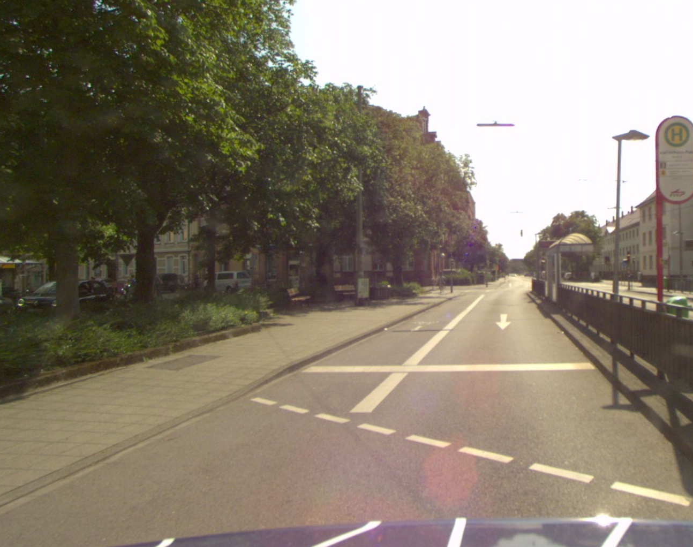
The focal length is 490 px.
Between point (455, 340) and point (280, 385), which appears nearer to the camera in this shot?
point (280, 385)

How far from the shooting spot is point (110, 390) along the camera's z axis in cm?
806

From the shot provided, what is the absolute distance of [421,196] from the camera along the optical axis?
3278 centimetres

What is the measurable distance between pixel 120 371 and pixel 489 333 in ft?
29.3

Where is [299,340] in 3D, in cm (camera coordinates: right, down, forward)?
(-97, 162, 1244)

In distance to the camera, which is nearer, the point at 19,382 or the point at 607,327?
the point at 19,382

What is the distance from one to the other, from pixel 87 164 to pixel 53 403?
28.8 feet

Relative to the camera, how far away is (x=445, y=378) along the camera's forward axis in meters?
7.48

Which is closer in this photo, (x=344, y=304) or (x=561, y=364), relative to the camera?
(x=561, y=364)

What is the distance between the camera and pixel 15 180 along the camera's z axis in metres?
10.4

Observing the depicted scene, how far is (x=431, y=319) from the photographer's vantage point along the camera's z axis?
17.8 meters

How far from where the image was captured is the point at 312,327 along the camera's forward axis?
15.0 m

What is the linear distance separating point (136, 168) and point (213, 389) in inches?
352

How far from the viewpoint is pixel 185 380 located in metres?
8.42

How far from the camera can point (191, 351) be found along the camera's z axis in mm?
10544

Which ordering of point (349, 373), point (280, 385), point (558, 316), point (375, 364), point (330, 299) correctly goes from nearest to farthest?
point (280, 385), point (349, 373), point (375, 364), point (558, 316), point (330, 299)

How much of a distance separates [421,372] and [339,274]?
41265 mm

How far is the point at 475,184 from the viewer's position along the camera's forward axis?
33.2 m

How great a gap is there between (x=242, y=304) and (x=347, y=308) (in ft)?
24.3

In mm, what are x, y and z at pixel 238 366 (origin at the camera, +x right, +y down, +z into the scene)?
(-1788, 1663, 9454)

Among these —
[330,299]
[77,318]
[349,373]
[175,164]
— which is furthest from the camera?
[330,299]

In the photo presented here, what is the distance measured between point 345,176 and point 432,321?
22.3ft

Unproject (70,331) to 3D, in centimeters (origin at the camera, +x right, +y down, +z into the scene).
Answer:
(-430, 94, 931)
